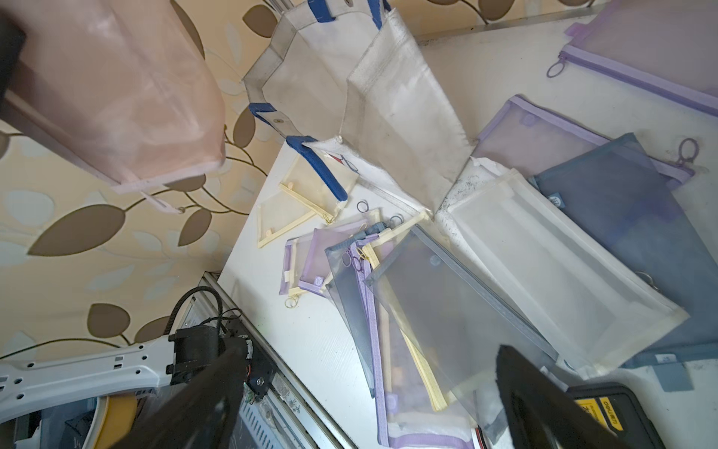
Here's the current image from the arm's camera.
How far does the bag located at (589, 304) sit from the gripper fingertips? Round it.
32 cm
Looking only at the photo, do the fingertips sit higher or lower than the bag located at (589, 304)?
lower
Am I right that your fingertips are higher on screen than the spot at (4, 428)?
yes
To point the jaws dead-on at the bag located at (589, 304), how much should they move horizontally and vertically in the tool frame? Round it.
25 cm right, then 12 cm down
